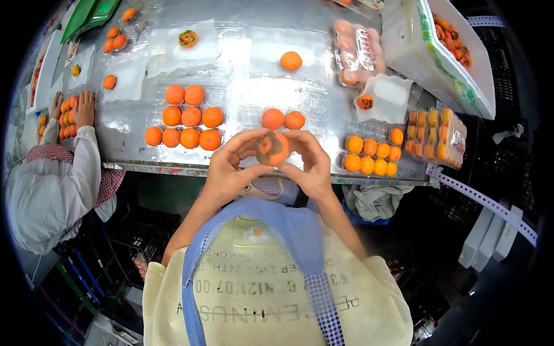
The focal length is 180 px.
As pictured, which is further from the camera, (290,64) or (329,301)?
(290,64)

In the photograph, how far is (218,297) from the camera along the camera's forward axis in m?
0.146

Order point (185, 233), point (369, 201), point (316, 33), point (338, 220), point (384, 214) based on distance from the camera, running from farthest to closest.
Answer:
point (384, 214) → point (369, 201) → point (316, 33) → point (338, 220) → point (185, 233)

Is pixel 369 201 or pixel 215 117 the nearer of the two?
pixel 215 117

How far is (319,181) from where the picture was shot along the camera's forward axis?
26.6cm

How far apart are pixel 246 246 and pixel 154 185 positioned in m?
1.192

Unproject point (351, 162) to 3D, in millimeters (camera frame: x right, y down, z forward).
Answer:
(207, -24, 449)

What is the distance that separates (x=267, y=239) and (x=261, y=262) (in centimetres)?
4.2

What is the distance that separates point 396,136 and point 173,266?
633 millimetres

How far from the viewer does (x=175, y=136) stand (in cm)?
37.1

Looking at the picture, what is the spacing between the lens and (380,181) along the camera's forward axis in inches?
19.63

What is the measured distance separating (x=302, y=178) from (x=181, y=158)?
33.0 cm

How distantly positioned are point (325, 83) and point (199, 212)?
0.424 metres

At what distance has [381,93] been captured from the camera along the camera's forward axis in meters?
0.391

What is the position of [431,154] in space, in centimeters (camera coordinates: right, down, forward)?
(47.2, -5.3, 37.8)

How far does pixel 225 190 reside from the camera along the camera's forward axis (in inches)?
9.49

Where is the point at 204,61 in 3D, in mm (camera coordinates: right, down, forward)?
(-171, -269, 349)

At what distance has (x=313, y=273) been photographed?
0.585ft

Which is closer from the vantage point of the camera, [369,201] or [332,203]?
[332,203]

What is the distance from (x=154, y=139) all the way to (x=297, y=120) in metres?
0.359

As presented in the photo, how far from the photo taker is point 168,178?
1035mm

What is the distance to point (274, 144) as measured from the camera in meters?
0.233

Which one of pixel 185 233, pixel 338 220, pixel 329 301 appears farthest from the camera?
pixel 338 220
